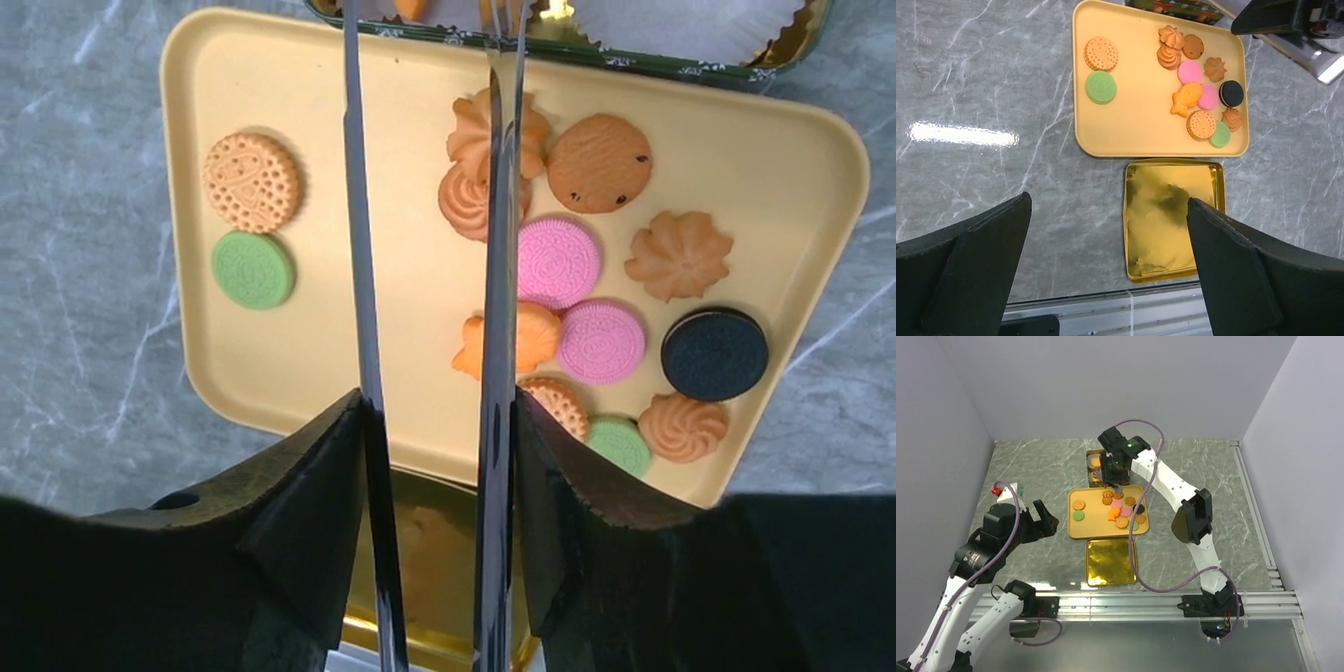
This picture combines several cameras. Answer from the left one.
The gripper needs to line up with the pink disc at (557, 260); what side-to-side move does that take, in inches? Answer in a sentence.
I need to move sideways to line up with the pink disc at (557, 260), and the move is 2.0in right.
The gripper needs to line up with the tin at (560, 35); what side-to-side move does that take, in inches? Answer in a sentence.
I need to move sideways to line up with the tin at (560, 35), and the move is 1.7in right.
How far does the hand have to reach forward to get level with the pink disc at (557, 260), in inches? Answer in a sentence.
Ignoring sideways offset, the pink disc at (557, 260) is ahead of the fingertips along the tool axis by 4.2in.
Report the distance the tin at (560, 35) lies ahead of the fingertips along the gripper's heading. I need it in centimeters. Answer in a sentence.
Looking down the gripper's axis, the fingertips are behind the tin at (560, 35) by 13.4cm.
